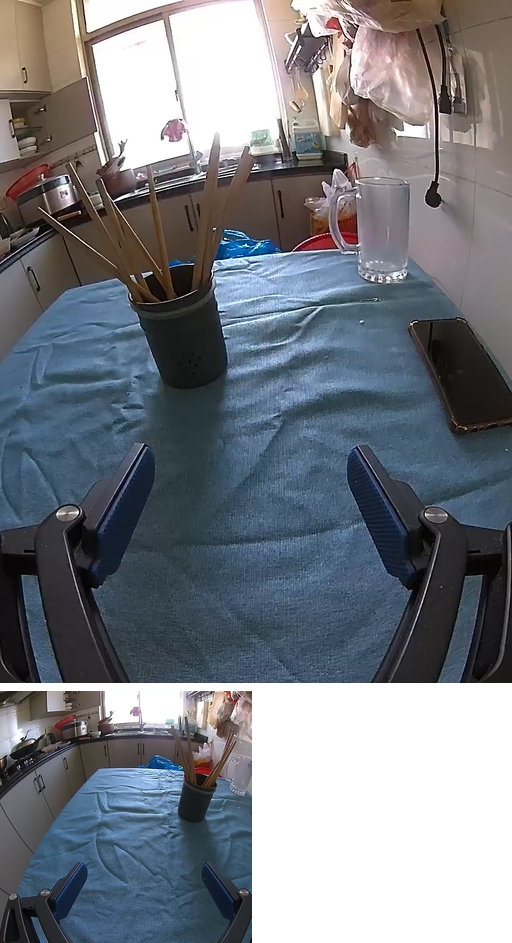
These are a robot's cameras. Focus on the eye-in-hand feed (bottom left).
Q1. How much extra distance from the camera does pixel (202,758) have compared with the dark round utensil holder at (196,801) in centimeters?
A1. 73.8

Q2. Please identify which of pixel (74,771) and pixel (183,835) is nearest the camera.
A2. pixel (183,835)

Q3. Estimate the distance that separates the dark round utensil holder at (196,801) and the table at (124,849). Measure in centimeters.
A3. 18.5

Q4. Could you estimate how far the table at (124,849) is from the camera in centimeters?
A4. 26.0

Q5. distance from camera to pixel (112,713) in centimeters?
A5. 139.4

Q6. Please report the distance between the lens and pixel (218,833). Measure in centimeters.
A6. 26.5

